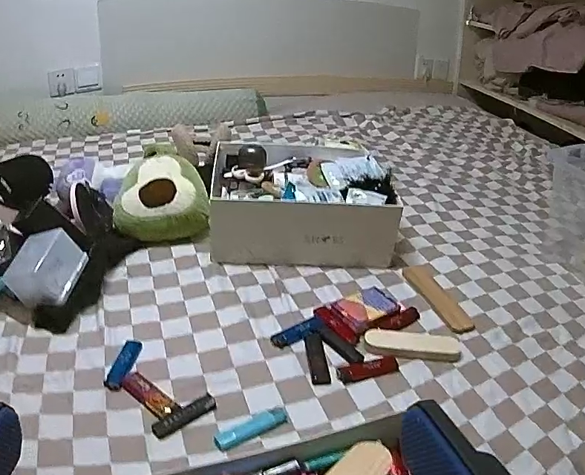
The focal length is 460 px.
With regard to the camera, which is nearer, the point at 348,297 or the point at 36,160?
the point at 348,297

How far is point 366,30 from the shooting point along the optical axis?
1564mm

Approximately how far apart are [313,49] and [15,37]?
1000 millimetres

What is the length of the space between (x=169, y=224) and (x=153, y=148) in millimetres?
194

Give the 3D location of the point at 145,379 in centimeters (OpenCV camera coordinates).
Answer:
(-16.9, 16.7, 49.5)

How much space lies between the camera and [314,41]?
4.979ft

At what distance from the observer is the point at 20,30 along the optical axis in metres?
1.120

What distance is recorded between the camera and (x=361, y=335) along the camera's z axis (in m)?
0.604

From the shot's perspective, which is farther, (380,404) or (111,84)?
(111,84)

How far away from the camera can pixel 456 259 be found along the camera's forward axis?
0.791m

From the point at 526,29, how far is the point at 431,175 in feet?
2.767

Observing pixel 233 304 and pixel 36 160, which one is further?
pixel 36 160

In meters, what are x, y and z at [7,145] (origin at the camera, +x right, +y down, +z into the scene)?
(-0.824, -0.293, 1.135)

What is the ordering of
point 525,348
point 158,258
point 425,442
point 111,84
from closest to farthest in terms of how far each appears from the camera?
point 425,442 < point 525,348 < point 158,258 < point 111,84

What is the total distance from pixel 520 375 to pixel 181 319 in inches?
18.80

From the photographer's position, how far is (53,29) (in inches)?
45.83

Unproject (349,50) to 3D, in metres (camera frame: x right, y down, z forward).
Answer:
(0.230, -0.687, 1.580)

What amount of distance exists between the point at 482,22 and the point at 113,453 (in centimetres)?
189.0

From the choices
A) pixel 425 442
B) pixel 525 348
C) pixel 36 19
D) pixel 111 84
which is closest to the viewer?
pixel 425 442

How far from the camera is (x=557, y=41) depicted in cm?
127.9

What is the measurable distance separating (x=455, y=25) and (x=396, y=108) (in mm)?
561

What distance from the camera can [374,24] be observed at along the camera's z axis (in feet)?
5.135

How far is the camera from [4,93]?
119.1cm
